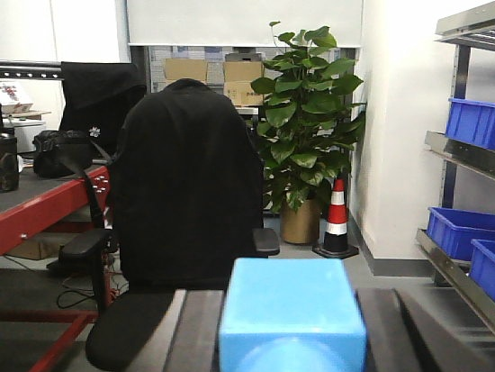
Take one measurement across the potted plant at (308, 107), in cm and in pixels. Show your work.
Physical size ~ 127.1 cm
Edge pixels: (301, 30), (320, 217)
Size in the image = sqrt((320 - 301)**2 + (217 - 30)**2) = 188 px
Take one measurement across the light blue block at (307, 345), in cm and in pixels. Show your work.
Physical size ~ 2.8 cm
Edge pixels: (219, 345), (366, 345)
Size in the image = 366 - 219 = 147 px
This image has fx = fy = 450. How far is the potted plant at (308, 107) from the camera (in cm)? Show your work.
Distance from the camera = focal length * physical size / size in the image = 450 * 127.1 / 188 = 304.2 cm
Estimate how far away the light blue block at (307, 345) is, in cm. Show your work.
Distance from the camera = focal length * physical size / size in the image = 450 * 2.8 / 147 = 8.6 cm
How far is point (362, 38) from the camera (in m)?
3.193
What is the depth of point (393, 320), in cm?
9.4
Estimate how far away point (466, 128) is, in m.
1.854
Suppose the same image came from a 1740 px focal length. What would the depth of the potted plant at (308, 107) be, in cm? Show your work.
Distance from the camera = focal length * physical size / size in the image = 1740 * 127.1 / 188 = 1176.4 cm
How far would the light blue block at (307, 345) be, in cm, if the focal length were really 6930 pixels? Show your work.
Distance from the camera = focal length * physical size / size in the image = 6930 * 2.8 / 147 = 132.0 cm
